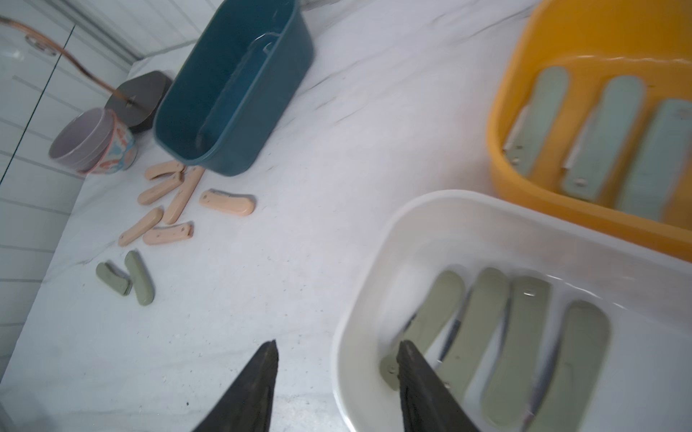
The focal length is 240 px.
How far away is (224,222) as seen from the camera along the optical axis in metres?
0.327

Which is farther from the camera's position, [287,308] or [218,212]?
[218,212]

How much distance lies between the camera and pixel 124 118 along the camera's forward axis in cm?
49.0

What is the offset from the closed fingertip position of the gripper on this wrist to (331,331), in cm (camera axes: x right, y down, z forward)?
(-0.6, 5.3, 13.8)

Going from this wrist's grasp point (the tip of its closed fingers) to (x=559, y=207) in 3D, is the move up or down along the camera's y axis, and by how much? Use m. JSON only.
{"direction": "up", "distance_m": 0.055}

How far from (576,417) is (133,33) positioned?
895 millimetres

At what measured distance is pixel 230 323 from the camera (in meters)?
0.281

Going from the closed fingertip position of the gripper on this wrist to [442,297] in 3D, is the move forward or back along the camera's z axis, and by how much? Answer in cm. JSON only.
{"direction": "forward", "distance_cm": 9.7}

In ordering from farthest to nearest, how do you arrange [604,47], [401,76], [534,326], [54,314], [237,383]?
1. [54,314]
2. [401,76]
3. [604,47]
4. [534,326]
5. [237,383]

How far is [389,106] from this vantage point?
0.889ft

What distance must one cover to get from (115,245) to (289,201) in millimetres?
354

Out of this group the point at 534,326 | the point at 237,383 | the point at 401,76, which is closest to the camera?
the point at 237,383

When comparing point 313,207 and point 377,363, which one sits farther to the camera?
point 313,207

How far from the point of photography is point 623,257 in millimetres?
124

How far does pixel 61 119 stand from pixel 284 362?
713 mm

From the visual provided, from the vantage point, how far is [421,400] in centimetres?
6.9

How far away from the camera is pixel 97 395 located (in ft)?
1.112

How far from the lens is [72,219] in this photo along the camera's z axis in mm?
510

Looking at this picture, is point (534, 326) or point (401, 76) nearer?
point (534, 326)

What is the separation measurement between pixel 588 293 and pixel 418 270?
0.361 ft

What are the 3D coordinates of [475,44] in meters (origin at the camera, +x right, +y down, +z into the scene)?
(0.143, -0.166, 0.250)

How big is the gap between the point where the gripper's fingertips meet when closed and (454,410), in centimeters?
4.5

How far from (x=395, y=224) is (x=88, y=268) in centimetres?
56.0

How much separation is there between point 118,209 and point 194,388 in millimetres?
352

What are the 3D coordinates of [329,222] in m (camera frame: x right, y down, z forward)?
(-0.008, 0.007, 0.264)

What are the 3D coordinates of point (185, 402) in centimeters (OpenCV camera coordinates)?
(-17.4, 20.0, 27.8)

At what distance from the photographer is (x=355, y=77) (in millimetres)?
301
